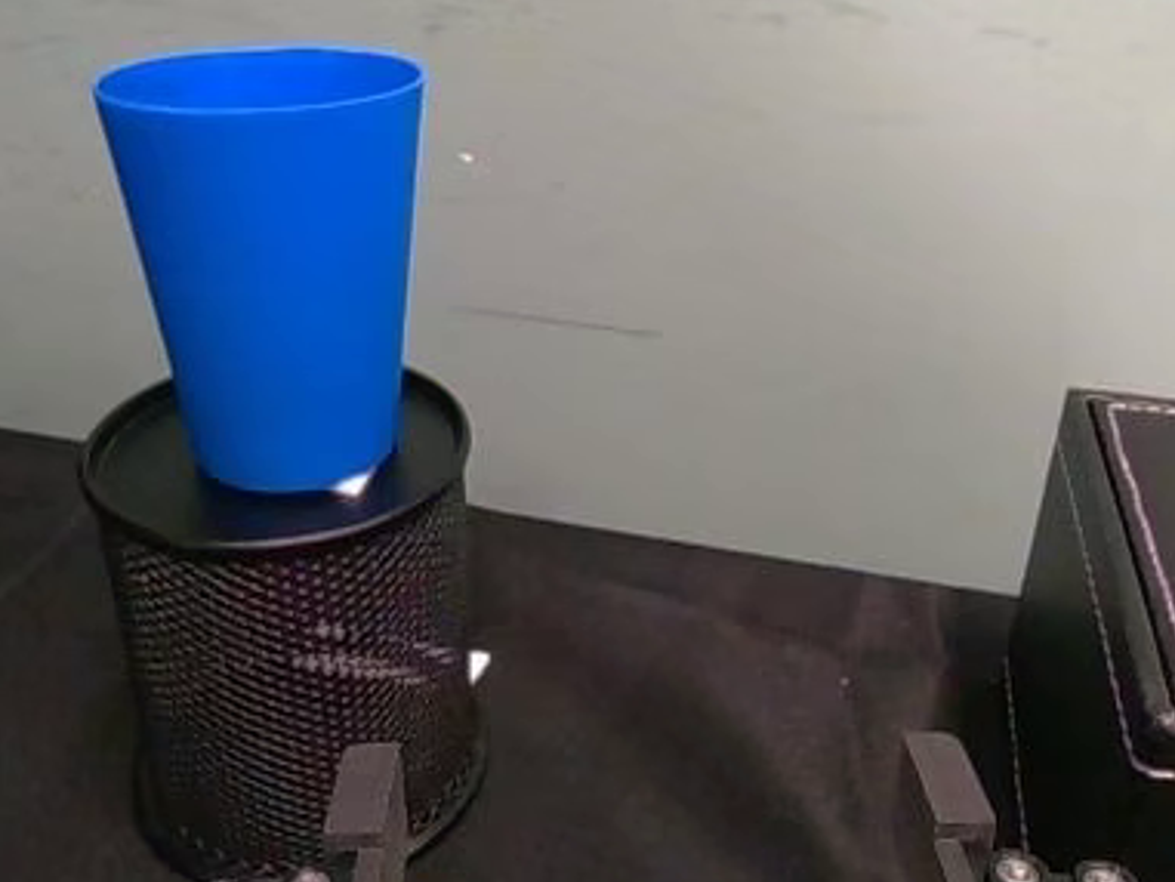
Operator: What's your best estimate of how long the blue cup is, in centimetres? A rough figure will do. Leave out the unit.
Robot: 9
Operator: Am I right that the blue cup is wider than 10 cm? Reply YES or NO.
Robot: NO
